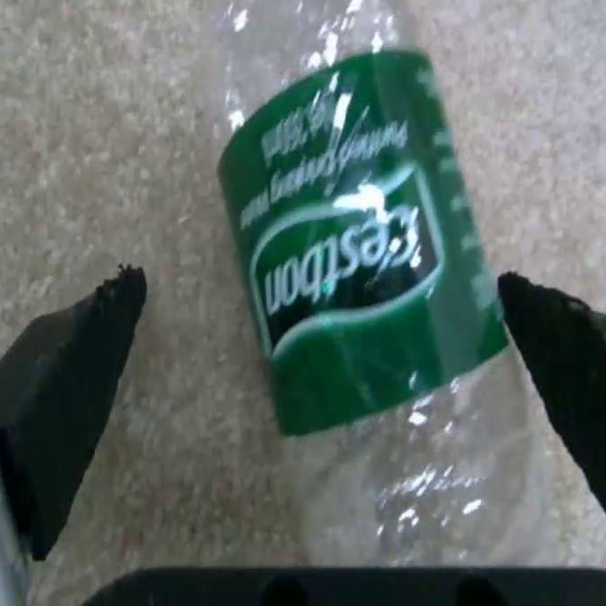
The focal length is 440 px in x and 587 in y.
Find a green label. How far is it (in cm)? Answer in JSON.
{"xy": [373, 290], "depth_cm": 8.6}
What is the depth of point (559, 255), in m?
0.20
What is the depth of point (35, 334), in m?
0.09
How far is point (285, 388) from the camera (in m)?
0.10
